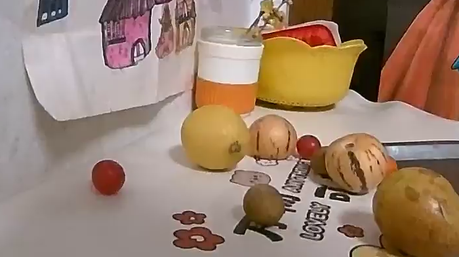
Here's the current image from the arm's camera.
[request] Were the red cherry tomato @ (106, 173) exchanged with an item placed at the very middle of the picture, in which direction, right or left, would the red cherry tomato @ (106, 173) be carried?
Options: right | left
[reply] right
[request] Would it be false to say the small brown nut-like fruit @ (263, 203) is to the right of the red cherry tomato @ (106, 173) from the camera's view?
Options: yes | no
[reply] no
